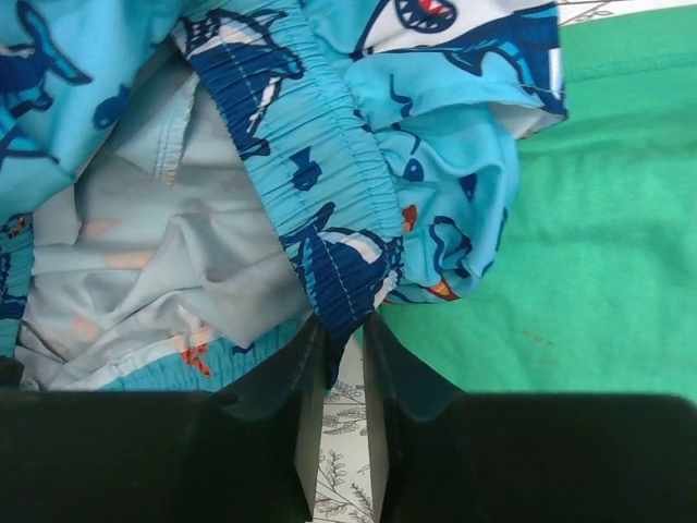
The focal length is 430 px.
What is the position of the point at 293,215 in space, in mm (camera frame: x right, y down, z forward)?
(-17, -16, 132)

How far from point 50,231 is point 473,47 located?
0.581 ft

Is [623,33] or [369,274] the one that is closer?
[369,274]

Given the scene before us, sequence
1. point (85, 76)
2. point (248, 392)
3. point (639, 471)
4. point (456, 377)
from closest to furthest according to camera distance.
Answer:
point (639, 471) → point (248, 392) → point (85, 76) → point (456, 377)

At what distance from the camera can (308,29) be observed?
0.426ft

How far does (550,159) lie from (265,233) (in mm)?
111

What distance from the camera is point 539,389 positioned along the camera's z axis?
180mm

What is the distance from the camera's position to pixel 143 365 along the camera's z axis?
18.7 cm

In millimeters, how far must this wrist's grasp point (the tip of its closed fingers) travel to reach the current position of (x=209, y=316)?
61

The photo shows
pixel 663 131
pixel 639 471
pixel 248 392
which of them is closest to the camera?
pixel 639 471

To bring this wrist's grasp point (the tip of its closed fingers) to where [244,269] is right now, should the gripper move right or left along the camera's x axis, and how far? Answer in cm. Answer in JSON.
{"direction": "left", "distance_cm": 4.0}

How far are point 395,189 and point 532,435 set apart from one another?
0.346ft

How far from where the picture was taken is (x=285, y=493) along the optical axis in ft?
0.213

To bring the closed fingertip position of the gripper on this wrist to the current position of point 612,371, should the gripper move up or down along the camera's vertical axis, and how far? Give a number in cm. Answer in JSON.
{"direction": "down", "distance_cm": 2.4}

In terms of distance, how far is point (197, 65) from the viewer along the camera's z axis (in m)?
0.129

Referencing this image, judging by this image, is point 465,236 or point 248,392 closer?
point 248,392

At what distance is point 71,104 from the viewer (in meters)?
0.121

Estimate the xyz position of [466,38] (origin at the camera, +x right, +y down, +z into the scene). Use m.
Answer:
(0.033, -0.065, 0.120)

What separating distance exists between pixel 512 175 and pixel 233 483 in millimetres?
114

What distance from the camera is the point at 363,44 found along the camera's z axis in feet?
0.425

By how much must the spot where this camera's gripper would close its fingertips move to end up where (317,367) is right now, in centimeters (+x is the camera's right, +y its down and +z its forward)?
(-0.7, 0.7, -4.1)

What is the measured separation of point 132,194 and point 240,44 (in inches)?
3.27

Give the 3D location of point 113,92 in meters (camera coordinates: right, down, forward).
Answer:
(-0.068, -0.051, 0.123)

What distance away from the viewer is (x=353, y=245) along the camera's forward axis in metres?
0.131

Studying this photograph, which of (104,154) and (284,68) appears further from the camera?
(104,154)

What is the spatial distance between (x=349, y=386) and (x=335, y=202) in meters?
0.109

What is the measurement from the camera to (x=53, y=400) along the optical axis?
0.034 m
